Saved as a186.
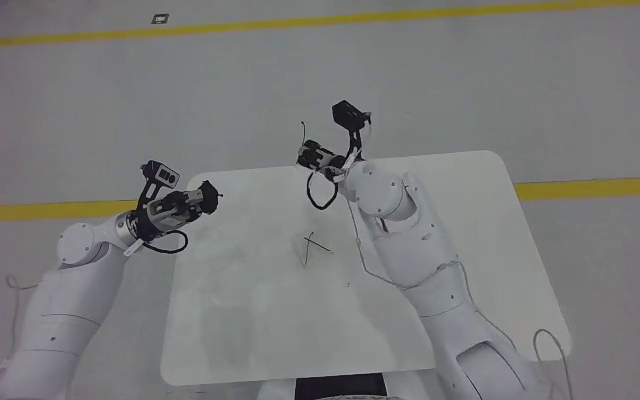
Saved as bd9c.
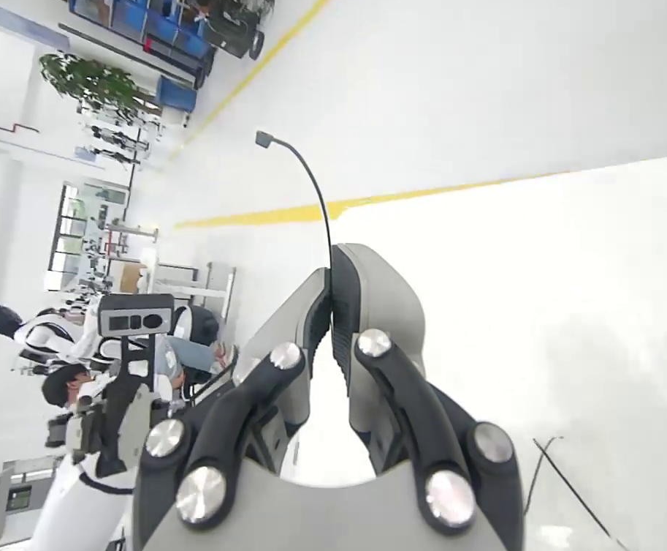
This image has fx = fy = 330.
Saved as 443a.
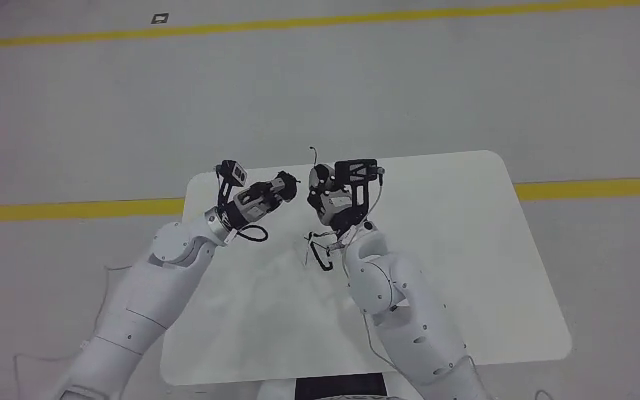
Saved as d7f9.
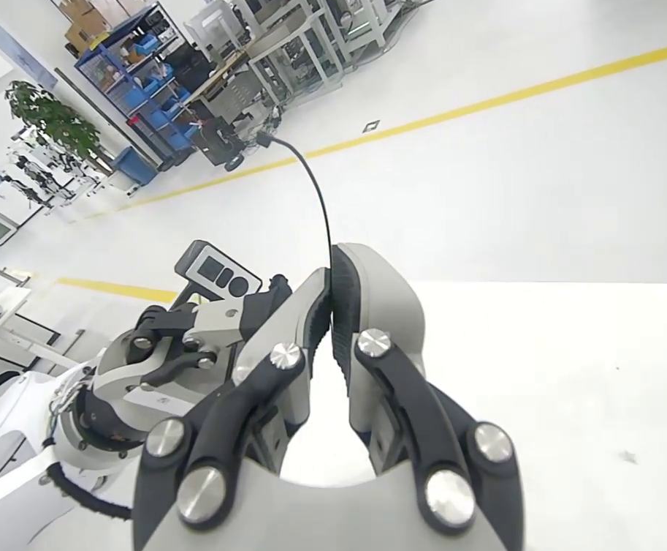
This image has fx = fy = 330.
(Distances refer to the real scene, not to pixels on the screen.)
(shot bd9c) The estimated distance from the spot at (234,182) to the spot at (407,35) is 204 centimetres.
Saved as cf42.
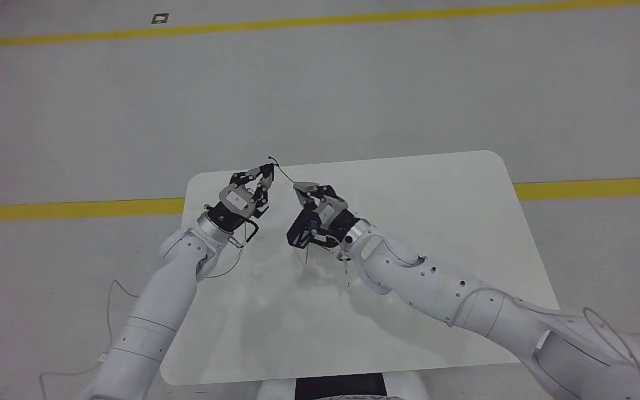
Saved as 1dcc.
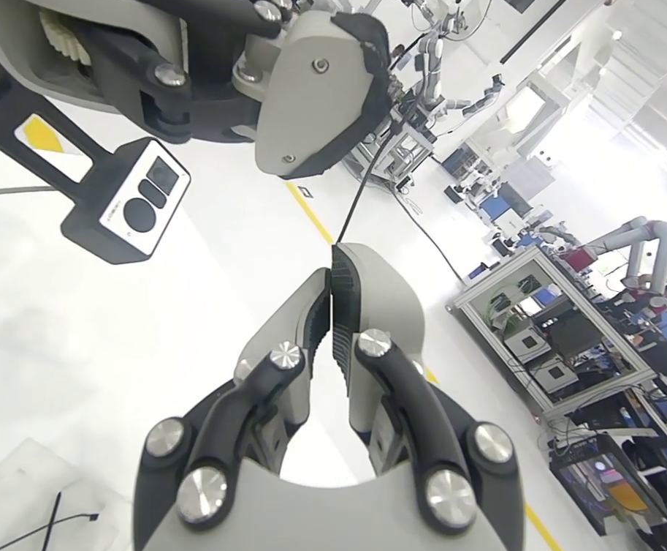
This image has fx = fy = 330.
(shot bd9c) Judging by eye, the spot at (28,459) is 466 centimetres from the camera.
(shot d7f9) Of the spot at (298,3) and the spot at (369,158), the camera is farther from the spot at (298,3).
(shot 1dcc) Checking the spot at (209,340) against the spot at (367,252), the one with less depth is the spot at (367,252).
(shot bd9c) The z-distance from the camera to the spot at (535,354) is 31 centimetres.
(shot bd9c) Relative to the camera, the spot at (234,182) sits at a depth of 306 centimetres.
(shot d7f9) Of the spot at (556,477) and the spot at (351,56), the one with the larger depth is the spot at (351,56).
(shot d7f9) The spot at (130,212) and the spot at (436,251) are 458 centimetres apart.
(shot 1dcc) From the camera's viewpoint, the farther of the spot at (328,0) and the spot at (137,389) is the spot at (328,0).
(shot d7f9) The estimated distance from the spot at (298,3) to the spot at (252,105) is 122 centimetres.
